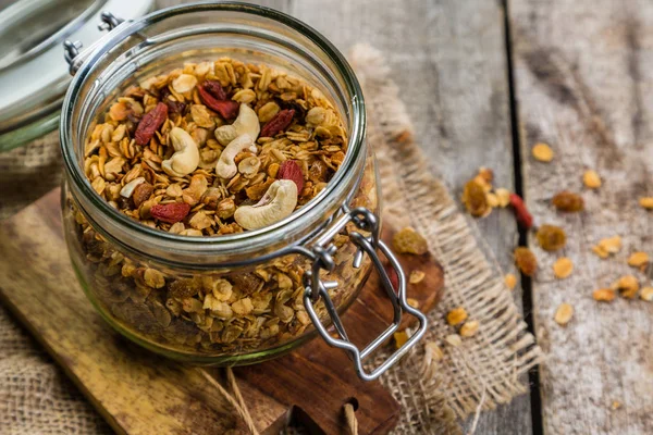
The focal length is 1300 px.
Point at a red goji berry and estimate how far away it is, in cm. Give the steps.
Pixel: (150, 123)
Endpoints: (136, 143), (164, 103)
Apparent size = √((164 - 136)² + (143 - 103)²) = 49 px
True size ≈ 1.6 cm
Distance from the camera = focal length × true size / apparent size = 1300 × 1.6 / 49 = 42.4 cm
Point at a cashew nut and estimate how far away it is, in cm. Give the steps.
Pixel: (269, 206)
Endpoints: (238, 224), (296, 188)
Apparent size = √((296 - 238)² + (224 - 188)²) = 68 px
True size ≈ 2.1 cm
Distance from the camera = focal length × true size / apparent size = 1300 × 2.1 / 68 = 40.1 cm
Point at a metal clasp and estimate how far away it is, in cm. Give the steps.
Pixel: (393, 295)
Endpoints: (339, 219), (382, 373)
Apparent size = √((382 - 339)² + (373 - 219)²) = 160 px
True size ≈ 4.7 cm
Distance from the camera = focal length × true size / apparent size = 1300 × 4.7 / 160 = 38.2 cm
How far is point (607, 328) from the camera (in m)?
0.491
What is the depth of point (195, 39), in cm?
44.4
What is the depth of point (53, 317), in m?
0.457
